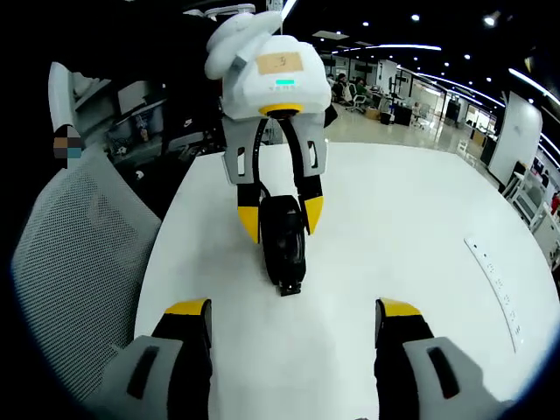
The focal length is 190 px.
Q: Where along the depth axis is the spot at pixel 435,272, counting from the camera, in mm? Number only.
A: 208
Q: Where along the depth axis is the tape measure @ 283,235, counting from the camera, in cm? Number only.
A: 18.3
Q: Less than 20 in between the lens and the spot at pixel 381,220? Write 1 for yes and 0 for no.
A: 1
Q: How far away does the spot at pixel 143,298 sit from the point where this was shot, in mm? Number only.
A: 185
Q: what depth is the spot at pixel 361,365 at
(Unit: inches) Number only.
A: 5.3
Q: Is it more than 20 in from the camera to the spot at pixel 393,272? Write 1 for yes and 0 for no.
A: 0
